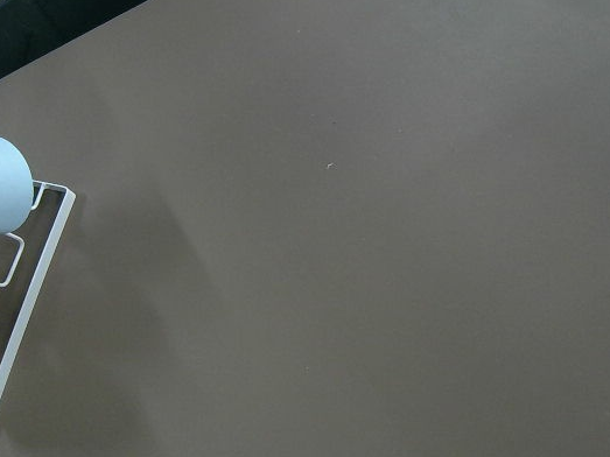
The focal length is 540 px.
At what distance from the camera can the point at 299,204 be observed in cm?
48.2

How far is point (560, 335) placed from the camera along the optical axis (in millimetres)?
421

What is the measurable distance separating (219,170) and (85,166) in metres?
0.13

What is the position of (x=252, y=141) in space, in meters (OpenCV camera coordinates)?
(-0.049, -0.081, 0.508)

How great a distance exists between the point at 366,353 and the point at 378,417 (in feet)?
0.16

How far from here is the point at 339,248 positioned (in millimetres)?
464

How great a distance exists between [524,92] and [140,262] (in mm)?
379

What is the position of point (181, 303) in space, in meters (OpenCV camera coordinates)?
(-0.105, 0.064, 0.461)

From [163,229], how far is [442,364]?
26.5cm

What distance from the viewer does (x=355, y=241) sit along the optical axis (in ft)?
1.52

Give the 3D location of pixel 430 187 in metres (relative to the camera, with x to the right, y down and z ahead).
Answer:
(0.110, -0.036, 0.475)

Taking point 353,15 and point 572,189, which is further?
point 353,15

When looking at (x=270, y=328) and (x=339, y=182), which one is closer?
(x=270, y=328)

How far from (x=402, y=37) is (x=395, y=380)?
32.5 centimetres

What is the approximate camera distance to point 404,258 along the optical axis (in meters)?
0.46

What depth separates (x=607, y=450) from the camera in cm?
39.0

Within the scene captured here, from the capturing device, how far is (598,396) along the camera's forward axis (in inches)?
15.86

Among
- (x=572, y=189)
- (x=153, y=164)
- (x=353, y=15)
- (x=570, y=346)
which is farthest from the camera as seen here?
(x=353, y=15)

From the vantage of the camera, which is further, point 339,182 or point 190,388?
point 339,182

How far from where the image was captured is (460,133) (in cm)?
48.9

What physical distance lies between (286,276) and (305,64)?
0.21m

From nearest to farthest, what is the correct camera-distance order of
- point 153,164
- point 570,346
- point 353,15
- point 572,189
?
point 570,346
point 572,189
point 153,164
point 353,15

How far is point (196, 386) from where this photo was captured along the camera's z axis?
1.430 feet
